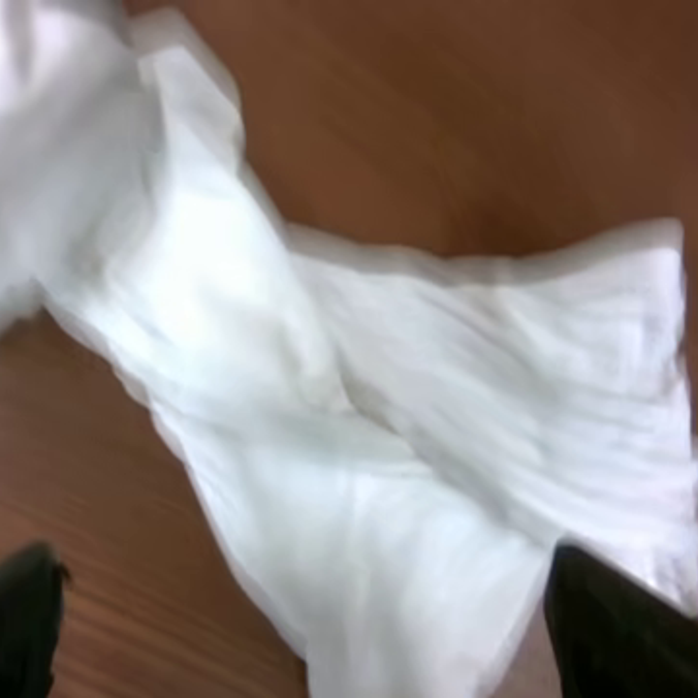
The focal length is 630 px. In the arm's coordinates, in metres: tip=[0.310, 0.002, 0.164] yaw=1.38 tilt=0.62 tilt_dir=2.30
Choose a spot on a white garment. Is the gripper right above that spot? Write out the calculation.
White garment: at (417, 408)
Going straight down, the gripper lands at: (131, 441)
Error right in the image ≈ 0.138 m
Error up in the image ≈ 0.011 m
Image right, in the arm's axes = (cos(yaw), sin(yaw)) = (cos(1.38), sin(1.38)) = (0.190, 0.982)
Image up, in the arm's axes = (-sin(yaw), cos(yaw)) = (-0.982, 0.190)
Move = error right · image right + error up · image up = 0.138 · (0.190, 0.982) + 0.011 · (-0.982, 0.190) = (0.015, 0.138) m
Goal = tip + move = (0.310, 0.002) + (0.015, 0.138) = (0.325, 0.140) m
Length of the move = √(0.015² + 0.138²) = 0.139 m
Lined up (within 0.02 m)? 0.139 ≥ 0.02, so no
